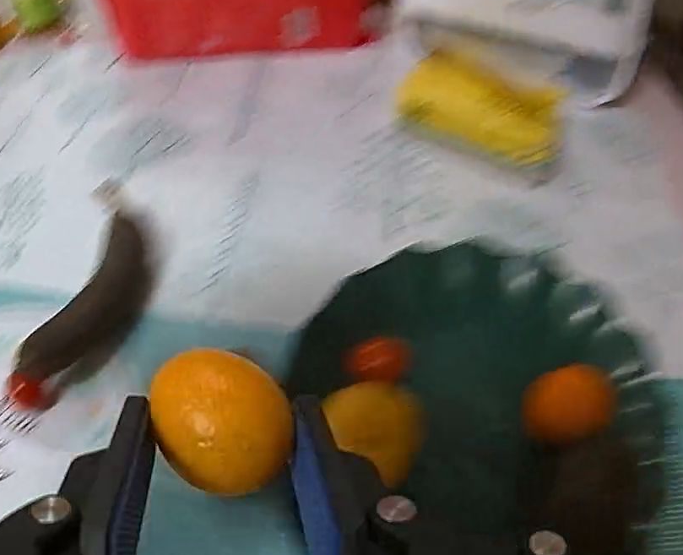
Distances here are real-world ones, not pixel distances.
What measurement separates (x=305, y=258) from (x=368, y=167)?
107mm

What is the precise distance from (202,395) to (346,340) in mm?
194

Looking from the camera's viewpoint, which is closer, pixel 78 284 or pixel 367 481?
pixel 367 481

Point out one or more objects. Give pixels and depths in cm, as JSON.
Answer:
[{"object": "small tomato", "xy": [378, 359], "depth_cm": 27.7}, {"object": "cherry tomato", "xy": [34, 389], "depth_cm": 26.0}, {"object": "yellow citrus fruit", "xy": [375, 423], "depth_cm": 22.8}, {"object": "small orange", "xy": [566, 401], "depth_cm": 25.2}, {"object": "dark green plate", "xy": [488, 286], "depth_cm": 32.3}]

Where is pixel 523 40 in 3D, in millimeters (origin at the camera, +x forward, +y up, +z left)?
(444, 224, -188)

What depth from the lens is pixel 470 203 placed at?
392mm

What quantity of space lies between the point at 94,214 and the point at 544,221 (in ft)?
1.170

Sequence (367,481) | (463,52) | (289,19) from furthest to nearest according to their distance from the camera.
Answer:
(289,19)
(463,52)
(367,481)

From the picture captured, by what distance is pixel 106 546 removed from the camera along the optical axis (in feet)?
0.220

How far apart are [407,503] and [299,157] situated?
14.38 inches

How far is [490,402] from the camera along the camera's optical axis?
0.285m

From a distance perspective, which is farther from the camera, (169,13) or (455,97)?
(169,13)

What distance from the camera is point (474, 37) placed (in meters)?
0.460

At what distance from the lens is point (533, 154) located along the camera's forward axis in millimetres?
379

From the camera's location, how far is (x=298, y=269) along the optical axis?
347 millimetres

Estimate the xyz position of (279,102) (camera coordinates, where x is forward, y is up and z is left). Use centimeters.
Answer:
(46.8, 16.6, 5.4)

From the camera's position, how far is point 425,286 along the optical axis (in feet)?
1.049

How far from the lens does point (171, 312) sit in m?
0.322
